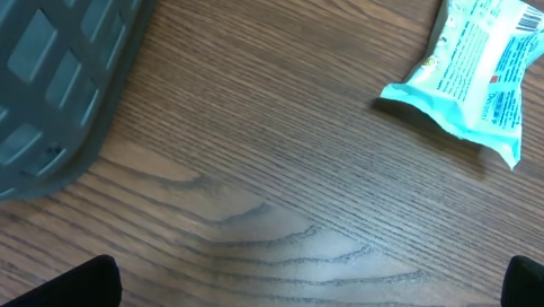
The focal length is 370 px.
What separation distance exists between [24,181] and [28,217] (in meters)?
0.062

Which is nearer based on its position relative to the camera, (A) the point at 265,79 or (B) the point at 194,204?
(B) the point at 194,204

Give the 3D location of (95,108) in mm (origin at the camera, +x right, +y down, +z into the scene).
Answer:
(-83, -21, 180)

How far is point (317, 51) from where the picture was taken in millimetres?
240

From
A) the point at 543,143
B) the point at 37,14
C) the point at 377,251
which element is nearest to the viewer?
the point at 37,14

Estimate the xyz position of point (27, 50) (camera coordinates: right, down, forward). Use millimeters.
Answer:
(-77, -33, 122)

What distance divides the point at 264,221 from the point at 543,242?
0.164m

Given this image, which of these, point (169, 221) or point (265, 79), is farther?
point (265, 79)

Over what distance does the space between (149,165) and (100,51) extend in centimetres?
7.0

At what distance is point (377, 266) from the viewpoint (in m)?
0.197

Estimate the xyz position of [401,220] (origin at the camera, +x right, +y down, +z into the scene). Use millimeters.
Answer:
(75, 39, 205)

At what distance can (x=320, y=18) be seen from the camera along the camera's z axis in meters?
0.249

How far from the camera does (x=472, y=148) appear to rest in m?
0.219

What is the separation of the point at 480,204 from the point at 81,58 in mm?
219

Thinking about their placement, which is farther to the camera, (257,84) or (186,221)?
(257,84)

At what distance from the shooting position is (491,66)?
207 mm

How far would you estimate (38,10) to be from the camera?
0.128 m

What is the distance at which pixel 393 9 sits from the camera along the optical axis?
0.252 m

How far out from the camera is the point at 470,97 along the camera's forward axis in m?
0.199

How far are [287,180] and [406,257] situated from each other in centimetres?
7.9

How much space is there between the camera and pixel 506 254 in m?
0.198

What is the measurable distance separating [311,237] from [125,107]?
0.134 m

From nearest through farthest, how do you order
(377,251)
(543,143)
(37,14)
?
(37,14)
(377,251)
(543,143)
